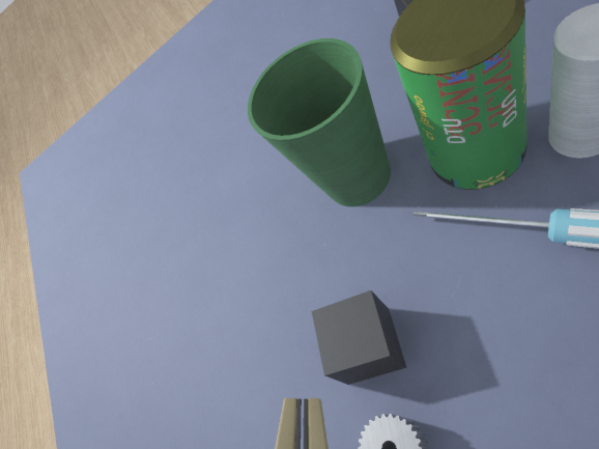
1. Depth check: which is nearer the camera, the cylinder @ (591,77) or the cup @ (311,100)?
The cylinder
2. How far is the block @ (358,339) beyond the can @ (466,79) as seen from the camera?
Roughly 3.9cm
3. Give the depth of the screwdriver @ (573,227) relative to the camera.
Roughly 24.4cm
